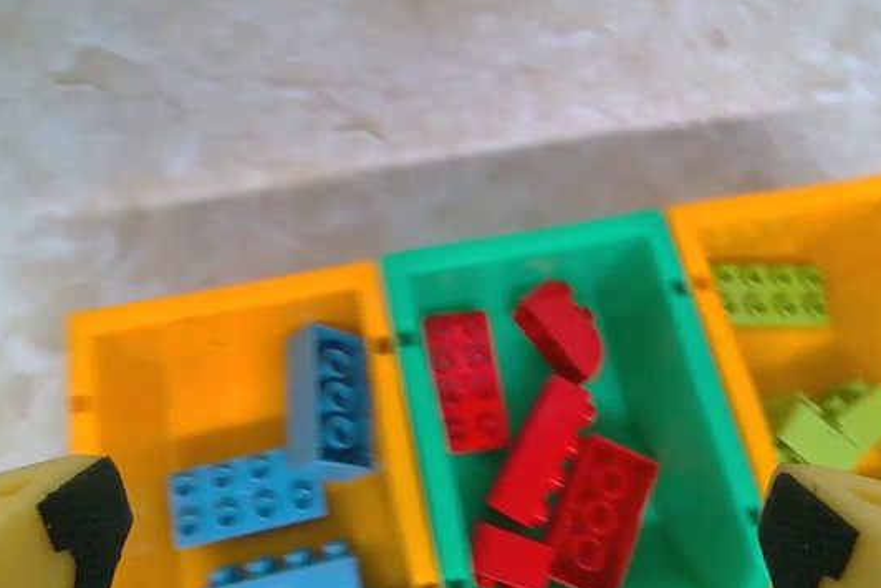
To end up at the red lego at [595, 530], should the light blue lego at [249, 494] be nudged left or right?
right
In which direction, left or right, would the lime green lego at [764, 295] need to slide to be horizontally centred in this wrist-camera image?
left
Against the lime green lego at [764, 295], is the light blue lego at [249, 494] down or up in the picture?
down
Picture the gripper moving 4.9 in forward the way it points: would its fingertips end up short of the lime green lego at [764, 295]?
yes
